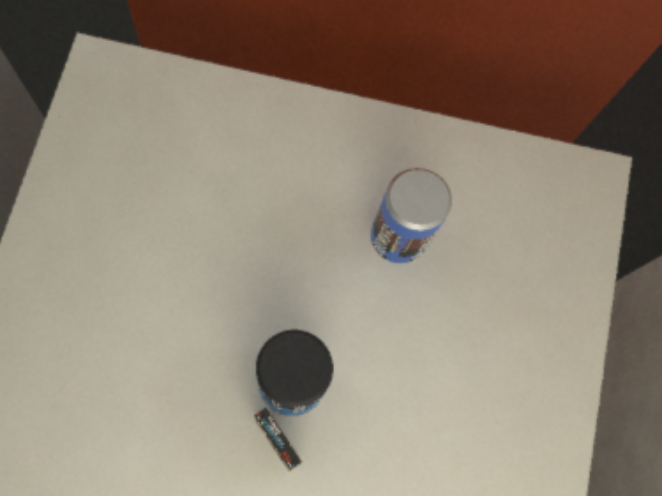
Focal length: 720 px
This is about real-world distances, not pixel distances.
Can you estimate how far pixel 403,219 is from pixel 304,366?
about 173 millimeters
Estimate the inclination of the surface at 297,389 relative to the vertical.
about 90°
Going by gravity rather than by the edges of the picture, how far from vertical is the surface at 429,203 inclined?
about 90°
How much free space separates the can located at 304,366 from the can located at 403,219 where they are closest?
about 138 millimeters
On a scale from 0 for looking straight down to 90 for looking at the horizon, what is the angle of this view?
about 19°
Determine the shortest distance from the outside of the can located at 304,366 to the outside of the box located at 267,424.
about 7 millimeters
